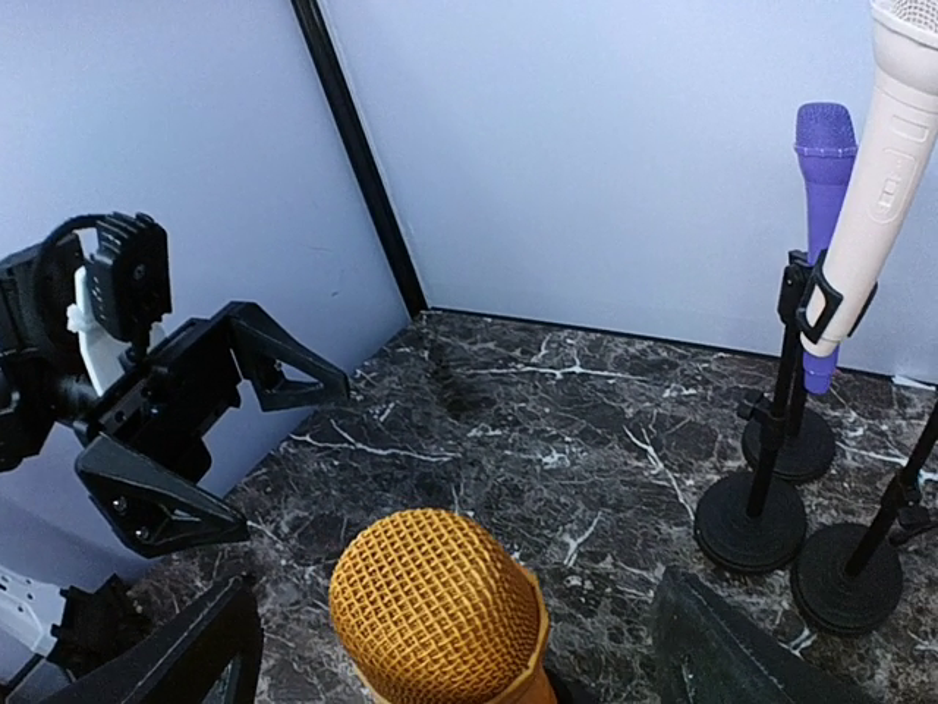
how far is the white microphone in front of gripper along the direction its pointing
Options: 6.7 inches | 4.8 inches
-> 4.8 inches
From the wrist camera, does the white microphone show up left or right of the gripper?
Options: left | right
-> right
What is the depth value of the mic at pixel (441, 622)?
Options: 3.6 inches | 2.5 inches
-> 3.6 inches
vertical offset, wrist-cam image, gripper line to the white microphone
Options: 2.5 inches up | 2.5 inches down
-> 2.5 inches up
